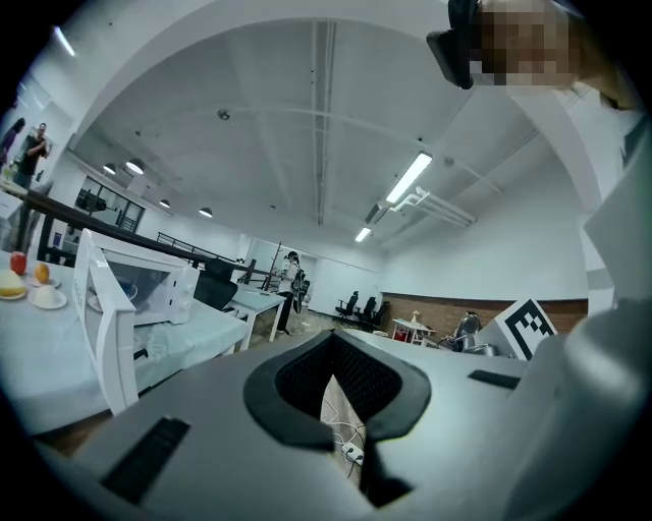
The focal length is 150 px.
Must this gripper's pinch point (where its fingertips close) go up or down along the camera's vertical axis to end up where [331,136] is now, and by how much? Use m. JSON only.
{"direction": "up", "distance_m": 1.968}

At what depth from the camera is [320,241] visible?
5.565 metres

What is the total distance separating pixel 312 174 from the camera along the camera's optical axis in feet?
10.804

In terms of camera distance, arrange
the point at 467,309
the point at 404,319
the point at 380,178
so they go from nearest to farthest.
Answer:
the point at 467,309 → the point at 380,178 → the point at 404,319

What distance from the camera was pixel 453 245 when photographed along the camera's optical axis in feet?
8.451

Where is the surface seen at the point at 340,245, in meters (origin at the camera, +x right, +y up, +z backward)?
(0.462, 0.401, -5.626)

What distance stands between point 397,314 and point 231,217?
640.3 cm

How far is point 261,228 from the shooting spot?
5.222m

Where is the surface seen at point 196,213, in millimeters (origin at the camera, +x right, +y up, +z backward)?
(-4979, 1644, -4682)

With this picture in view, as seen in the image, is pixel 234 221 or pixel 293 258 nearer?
pixel 293 258

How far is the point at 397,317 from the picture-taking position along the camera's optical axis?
12.874 ft

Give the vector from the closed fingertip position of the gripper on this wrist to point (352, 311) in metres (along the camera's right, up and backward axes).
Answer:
(0.839, -1.840, -4.960)

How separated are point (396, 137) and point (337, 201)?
2.418 m

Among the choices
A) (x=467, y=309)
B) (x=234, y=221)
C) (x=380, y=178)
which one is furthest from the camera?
(x=234, y=221)

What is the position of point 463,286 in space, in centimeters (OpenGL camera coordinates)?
(229.9, -51.1, -212.5)

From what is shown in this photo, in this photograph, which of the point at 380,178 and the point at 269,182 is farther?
the point at 269,182

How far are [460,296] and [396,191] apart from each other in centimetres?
209.6

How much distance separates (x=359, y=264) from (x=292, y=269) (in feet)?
10.594

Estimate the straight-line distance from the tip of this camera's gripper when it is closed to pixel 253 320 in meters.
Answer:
1.348

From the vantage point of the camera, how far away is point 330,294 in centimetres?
534.6

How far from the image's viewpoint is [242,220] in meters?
5.174

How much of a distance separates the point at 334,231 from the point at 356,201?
1.931 meters

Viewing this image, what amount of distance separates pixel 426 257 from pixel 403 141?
8.632ft

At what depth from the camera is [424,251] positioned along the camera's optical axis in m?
3.545

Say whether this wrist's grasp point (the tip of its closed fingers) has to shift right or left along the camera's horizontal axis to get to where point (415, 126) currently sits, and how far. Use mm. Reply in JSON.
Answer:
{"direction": "right", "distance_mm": 1153}

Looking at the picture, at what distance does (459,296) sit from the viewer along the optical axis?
2.130 metres

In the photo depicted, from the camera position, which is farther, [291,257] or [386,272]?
[386,272]
